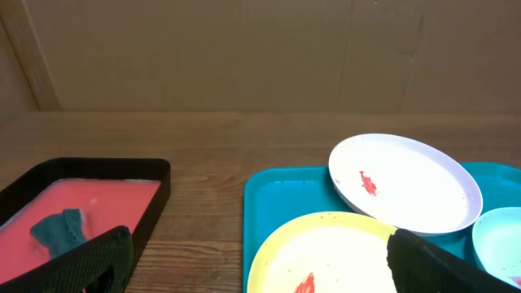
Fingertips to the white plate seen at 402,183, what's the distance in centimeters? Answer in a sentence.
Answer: From the fingertips, the distance to the white plate seen at 402,183 comes to 32.7 cm.
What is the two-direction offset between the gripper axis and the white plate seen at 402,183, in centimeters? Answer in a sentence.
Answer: To line the gripper up with the white plate seen at 402,183 in its own frame, it should move 19.2 cm right and 13.0 cm down.
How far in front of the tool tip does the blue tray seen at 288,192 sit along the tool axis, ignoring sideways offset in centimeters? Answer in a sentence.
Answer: Measured along the approach axis, the fingertips are short of the blue tray seen at 288,192 by 23.0 cm.
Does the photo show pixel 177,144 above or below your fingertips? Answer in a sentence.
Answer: Pixel 177,144 appears above the fingertips in the photo.
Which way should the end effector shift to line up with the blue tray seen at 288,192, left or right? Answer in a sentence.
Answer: In the photo, the blue tray seen at 288,192 is found to the right of the gripper.
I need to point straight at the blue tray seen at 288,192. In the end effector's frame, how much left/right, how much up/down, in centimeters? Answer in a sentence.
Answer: The sideways and vertical offset from the gripper's axis to the blue tray seen at 288,192 is 3.7 cm right and 14.4 cm down.
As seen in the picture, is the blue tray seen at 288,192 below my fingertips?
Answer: No.
